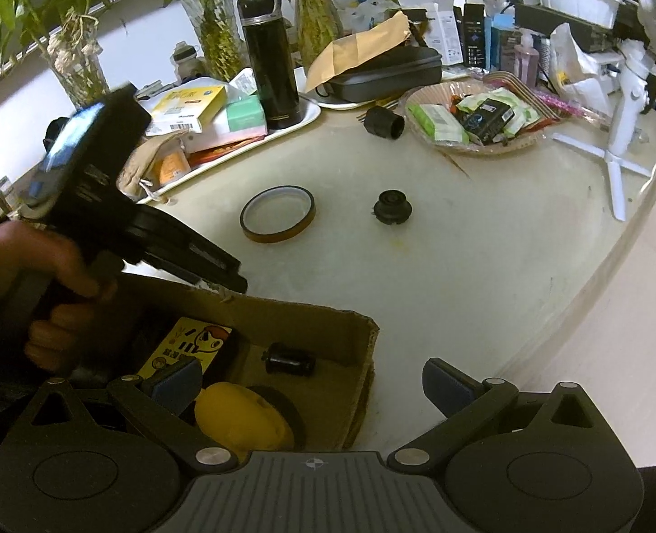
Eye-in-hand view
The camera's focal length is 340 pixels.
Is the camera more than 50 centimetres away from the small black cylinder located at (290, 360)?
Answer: no
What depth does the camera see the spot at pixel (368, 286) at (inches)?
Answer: approx. 12.1 inches
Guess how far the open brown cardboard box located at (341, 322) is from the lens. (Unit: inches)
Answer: approx. 8.2 inches
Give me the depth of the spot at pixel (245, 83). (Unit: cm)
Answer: approx. 50.9 centimetres
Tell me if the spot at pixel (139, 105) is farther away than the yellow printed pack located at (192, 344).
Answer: no
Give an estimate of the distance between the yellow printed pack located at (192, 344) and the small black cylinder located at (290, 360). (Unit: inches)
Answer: approx. 3.1 inches
